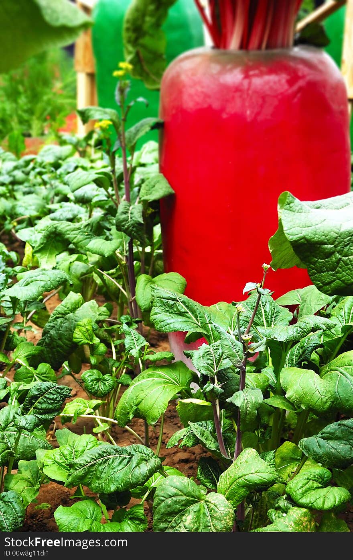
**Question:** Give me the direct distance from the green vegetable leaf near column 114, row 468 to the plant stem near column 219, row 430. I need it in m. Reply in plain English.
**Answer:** Measured in 3D, the distance from the green vegetable leaf near column 114, row 468 to the plant stem near column 219, row 430 is 0.16 metres.

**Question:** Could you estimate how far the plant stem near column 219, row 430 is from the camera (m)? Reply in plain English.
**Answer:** In this image, the depth of the plant stem near column 219, row 430 is roughly 1.30 metres.

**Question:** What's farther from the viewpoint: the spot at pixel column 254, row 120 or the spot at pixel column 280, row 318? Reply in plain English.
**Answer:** Checking the spot at pixel column 254, row 120 against the spot at pixel column 280, row 318, the farther from the camera turns out to be the spot at pixel column 254, row 120.

